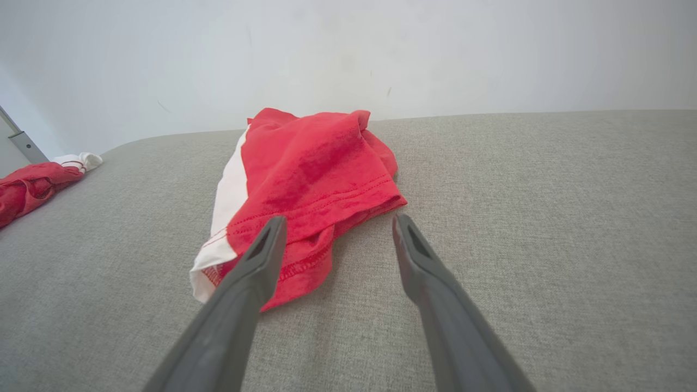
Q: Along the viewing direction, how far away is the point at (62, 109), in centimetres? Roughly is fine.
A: 77
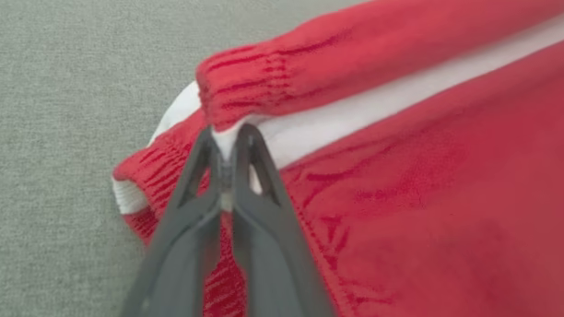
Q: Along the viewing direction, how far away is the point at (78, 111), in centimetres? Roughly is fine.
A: 21
